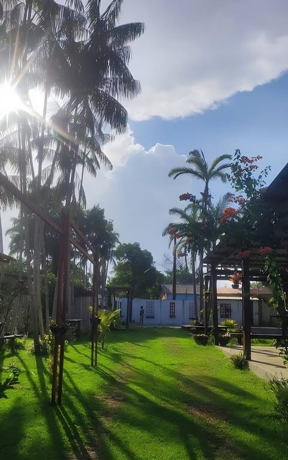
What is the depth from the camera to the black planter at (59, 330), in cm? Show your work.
Opposite edges: (49, 328), (67, 328)
Real size parallel to the image plane ≈ 23.0 cm
Size in pixels = 67 - 49 = 18 px
Focal length ≈ 410 px
Depth = focal length · real size / size in pixels = 410 · 23.0 / 18 = 523.9 cm
